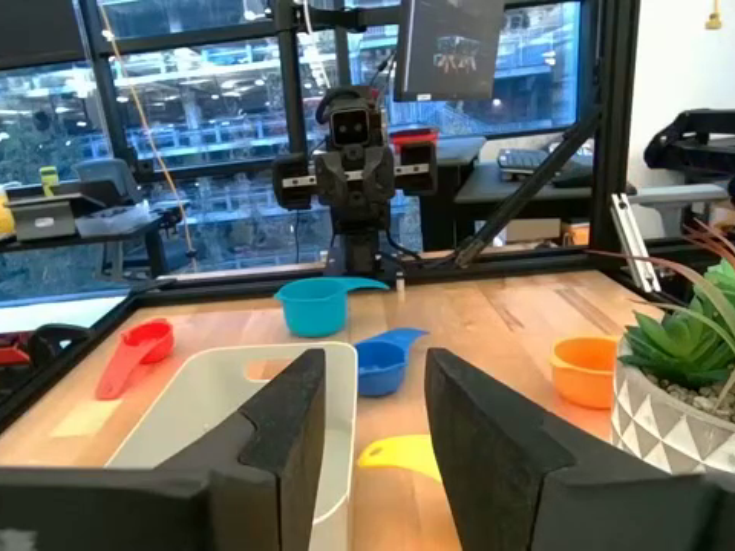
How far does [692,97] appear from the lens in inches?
112.88

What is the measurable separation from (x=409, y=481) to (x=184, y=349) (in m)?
0.363

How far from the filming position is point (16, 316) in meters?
3.149

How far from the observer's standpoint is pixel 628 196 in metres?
0.760

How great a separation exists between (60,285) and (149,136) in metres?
1.230

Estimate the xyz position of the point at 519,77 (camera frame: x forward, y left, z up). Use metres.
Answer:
(3.428, -1.018, 1.336)

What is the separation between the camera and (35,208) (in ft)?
6.119

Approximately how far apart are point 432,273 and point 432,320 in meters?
0.147

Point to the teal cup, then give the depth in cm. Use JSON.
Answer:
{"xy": [323, 303], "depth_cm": 57.9}

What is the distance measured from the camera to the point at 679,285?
2.533ft

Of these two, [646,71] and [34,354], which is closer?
[34,354]

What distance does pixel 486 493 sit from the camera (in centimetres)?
7.5

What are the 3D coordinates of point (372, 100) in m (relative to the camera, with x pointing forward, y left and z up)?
(0.603, -0.005, 0.212)

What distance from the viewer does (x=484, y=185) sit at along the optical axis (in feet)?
4.020

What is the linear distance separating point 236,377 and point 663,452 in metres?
0.307

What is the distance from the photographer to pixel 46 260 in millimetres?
3226

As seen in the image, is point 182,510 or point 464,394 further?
point 464,394

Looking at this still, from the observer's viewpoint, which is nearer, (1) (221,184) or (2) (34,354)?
(2) (34,354)
